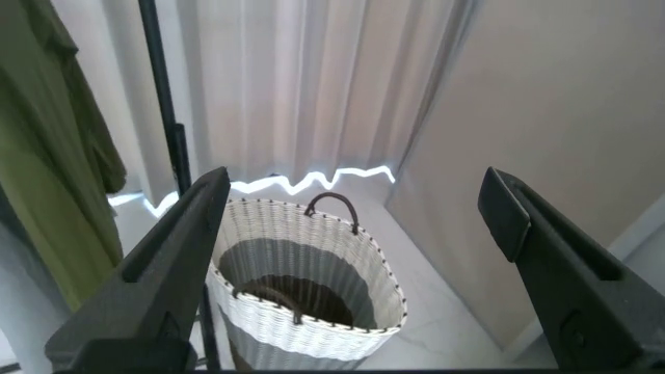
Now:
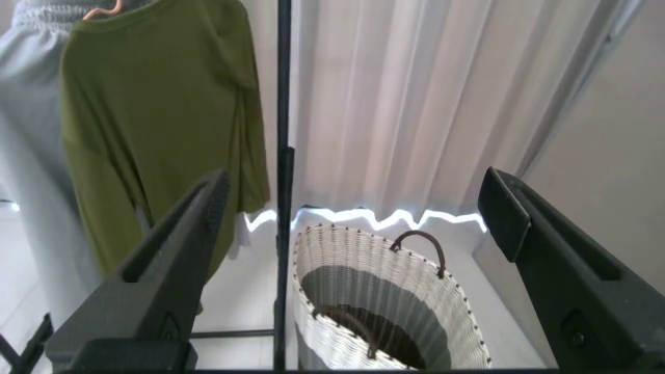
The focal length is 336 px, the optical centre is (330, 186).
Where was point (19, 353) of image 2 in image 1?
out of view
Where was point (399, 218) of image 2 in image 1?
[313, 179]
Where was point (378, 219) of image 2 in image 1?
[292, 184]
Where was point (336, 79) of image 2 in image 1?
[226, 40]
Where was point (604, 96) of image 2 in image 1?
[480, 46]
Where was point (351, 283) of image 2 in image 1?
[272, 253]
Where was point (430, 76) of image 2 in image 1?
[325, 33]
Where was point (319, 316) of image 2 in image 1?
[240, 294]
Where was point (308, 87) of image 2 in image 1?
[195, 51]
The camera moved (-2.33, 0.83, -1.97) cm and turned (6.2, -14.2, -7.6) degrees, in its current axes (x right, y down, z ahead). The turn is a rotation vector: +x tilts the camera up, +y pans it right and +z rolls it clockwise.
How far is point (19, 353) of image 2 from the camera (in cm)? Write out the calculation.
In image 1: out of view, so can't triangulate
Estimated depth ≈ 96.2 cm
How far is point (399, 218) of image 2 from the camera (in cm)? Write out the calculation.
In image 1: (313, 179)
Lens distortion: small
Corrected for the turn = (313, 179) rotated by (-6.2, 14.2, 7.6) degrees = (396, 219)
Parallax in x = 396 - 399 = -3 px, too small to triangulate
Estimated depth ≈ 177.3 cm
